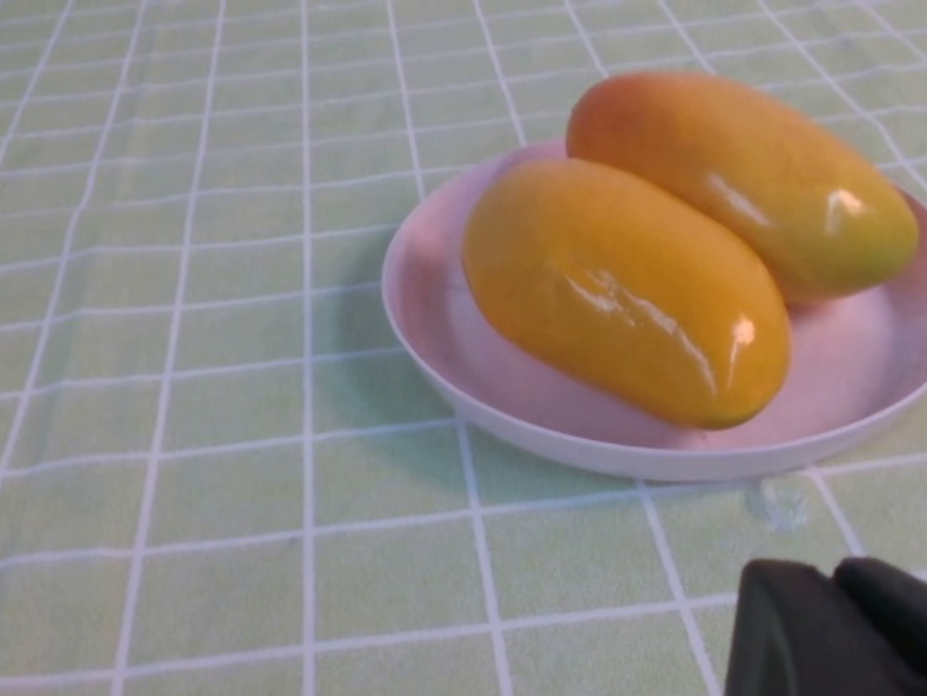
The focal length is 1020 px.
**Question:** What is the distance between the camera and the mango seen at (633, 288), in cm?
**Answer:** That's 28.1 cm.

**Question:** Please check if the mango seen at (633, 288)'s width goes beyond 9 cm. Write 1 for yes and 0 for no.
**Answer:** 0

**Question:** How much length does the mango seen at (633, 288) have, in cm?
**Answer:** It's 10.9 cm long.

